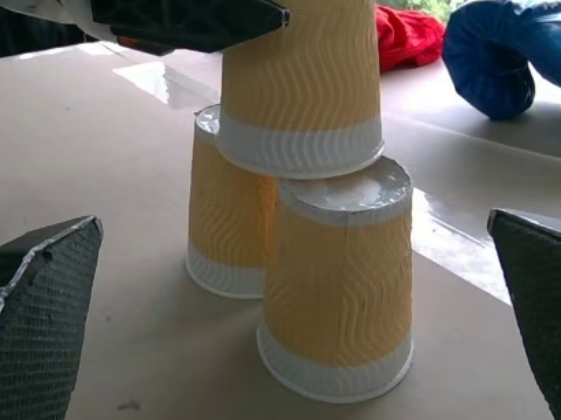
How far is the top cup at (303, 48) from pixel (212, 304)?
13.5 cm

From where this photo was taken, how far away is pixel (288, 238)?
22.0 cm

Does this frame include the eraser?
no

